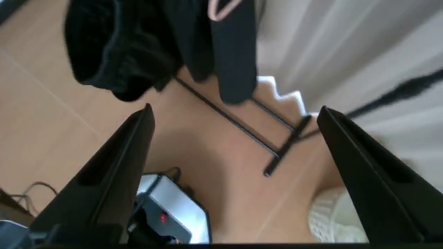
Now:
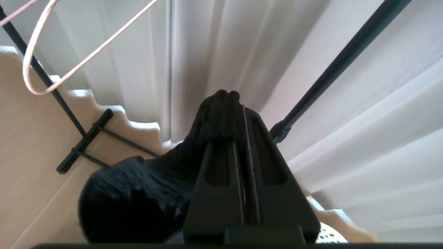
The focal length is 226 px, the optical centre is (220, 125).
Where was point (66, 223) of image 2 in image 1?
[161, 134]
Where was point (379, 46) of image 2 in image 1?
out of view
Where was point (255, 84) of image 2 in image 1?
[381, 26]
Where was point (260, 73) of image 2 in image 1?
[395, 12]
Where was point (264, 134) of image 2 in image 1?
on the gripper
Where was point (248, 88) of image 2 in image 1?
[368, 30]
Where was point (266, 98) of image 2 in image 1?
[391, 45]
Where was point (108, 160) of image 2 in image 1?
[196, 86]
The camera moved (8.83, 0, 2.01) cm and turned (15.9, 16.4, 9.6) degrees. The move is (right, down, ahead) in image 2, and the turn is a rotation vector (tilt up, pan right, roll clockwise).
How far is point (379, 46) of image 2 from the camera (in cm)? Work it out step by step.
In image 1: out of view, so can't triangulate
Depth ≈ 47.1 cm
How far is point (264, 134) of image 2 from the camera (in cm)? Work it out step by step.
In image 1: it moves with the camera, so can't triangulate
Depth ≈ 10.8 cm
